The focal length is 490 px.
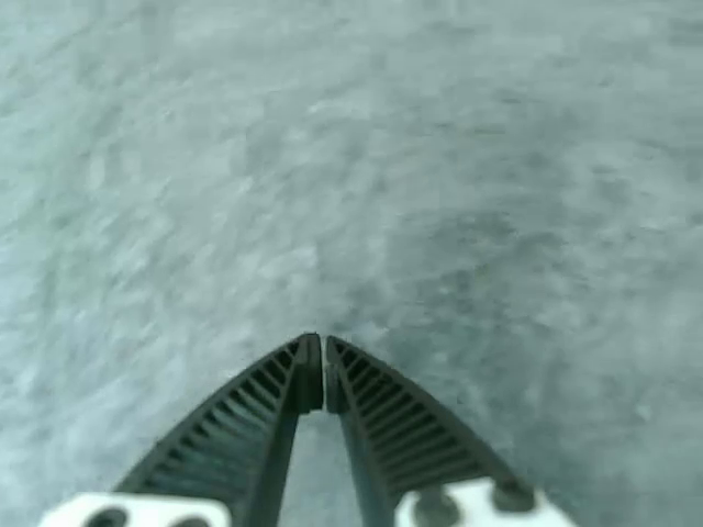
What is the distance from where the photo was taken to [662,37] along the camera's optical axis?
18.7 cm

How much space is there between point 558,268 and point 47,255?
0.172m

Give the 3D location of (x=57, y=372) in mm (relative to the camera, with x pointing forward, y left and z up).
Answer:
(159, 93, -34)

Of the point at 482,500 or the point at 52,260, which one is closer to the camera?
the point at 482,500

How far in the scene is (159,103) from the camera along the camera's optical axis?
0.615ft

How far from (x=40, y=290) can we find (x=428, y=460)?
0.145 meters

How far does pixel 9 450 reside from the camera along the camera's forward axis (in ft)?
0.499

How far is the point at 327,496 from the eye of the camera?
14.5 centimetres

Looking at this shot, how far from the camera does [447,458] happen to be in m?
0.086

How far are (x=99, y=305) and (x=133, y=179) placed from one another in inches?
1.83

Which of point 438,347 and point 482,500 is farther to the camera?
point 438,347

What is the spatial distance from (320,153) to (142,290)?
0.077 m

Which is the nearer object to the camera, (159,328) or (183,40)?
(159,328)

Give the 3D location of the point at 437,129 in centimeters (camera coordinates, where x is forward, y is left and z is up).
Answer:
(17.9, -3.2, 4.9)

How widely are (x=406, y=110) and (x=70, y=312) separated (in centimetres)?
13.6

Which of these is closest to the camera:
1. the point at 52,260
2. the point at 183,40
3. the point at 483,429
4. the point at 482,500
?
the point at 482,500

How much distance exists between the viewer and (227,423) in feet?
0.316

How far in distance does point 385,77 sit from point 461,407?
4.78 inches

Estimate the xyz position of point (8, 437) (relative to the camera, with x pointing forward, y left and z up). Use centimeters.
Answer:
(15.3, 10.6, -5.4)

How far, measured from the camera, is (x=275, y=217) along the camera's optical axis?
172 millimetres

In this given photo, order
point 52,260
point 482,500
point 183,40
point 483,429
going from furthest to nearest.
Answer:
point 183,40 → point 52,260 → point 483,429 → point 482,500

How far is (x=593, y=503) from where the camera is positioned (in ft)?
0.465

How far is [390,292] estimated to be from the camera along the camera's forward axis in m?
0.162
